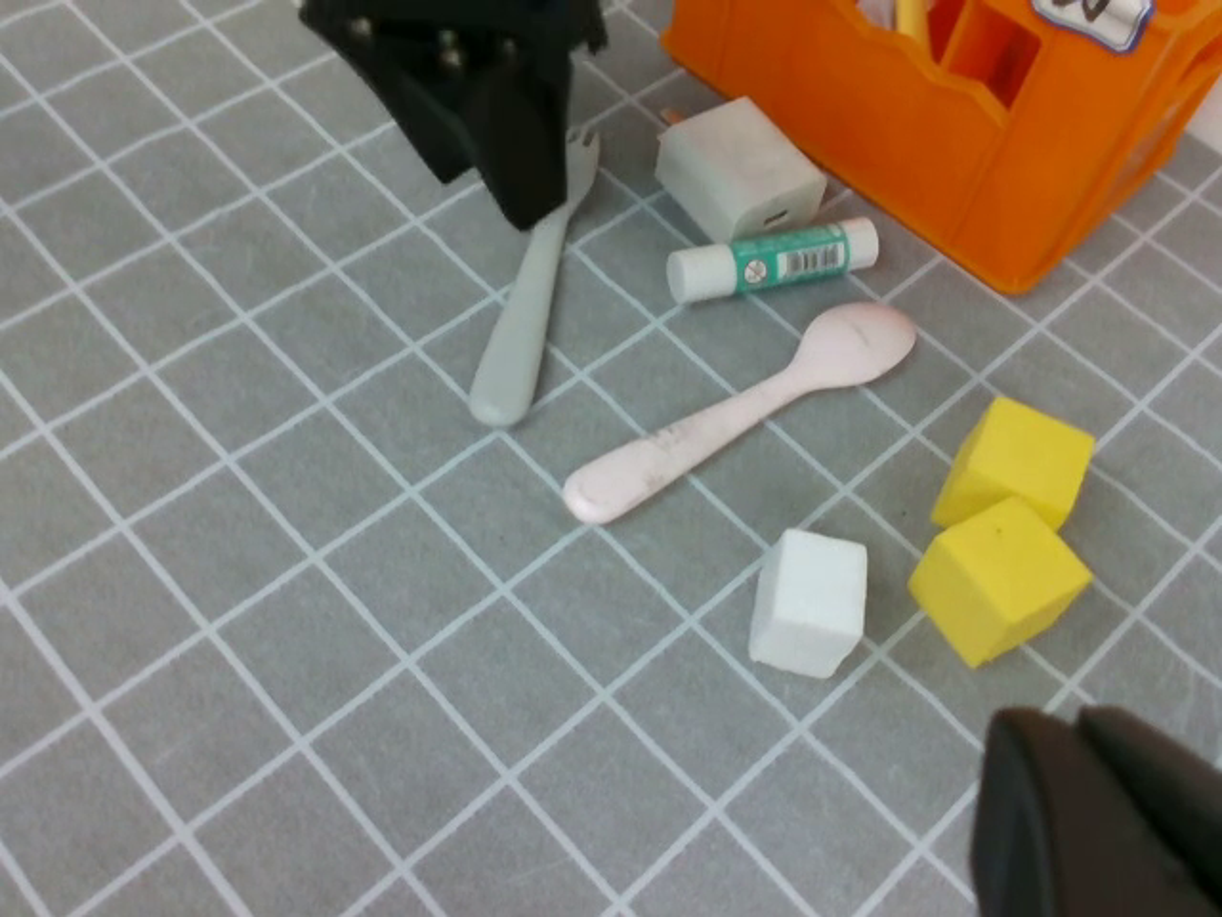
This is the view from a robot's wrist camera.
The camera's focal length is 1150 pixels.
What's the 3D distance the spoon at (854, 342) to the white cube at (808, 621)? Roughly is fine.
~14 cm.
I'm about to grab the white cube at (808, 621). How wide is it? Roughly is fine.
~4 cm.
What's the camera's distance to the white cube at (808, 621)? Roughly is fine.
~35 cm.
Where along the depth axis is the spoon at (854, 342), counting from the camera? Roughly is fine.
~44 cm.
